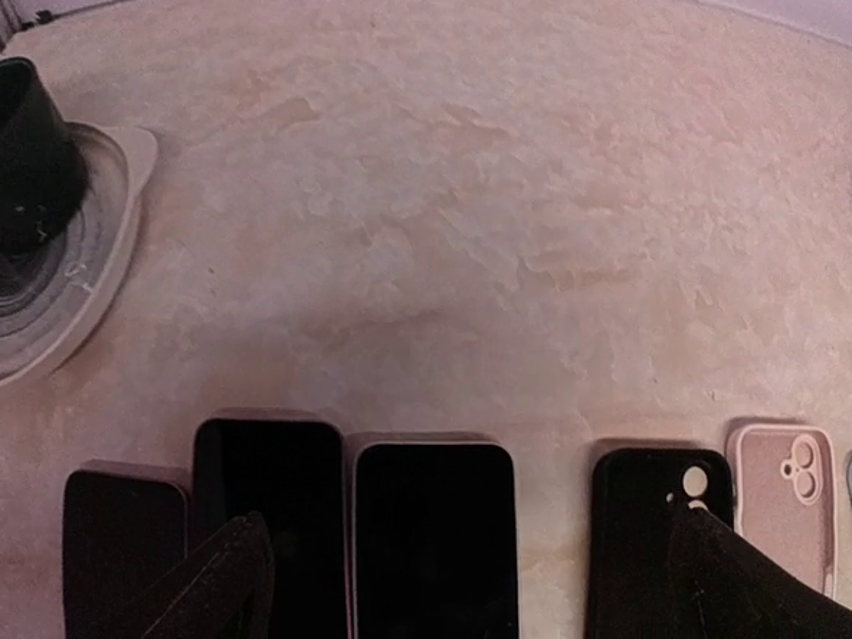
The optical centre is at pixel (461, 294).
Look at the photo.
Report the vector from the camera to the black mug as three numbers in cm, with axes x right, y down, z forward.
=> (-22.3, -6.6, 20.1)
